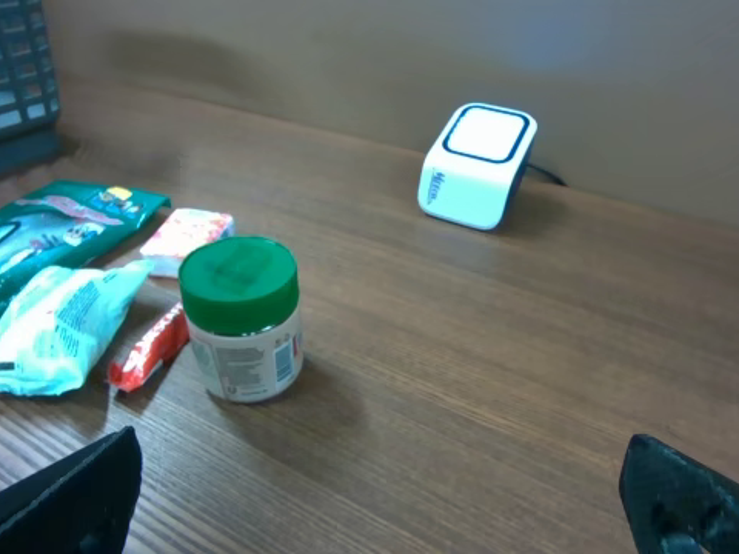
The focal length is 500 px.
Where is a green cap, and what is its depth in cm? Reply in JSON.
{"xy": [237, 274], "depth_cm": 27.4}
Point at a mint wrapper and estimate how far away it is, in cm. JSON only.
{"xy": [63, 225], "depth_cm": 42.7}
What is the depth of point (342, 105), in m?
0.683
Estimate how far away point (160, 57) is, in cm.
78.5
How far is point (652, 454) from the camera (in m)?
0.085
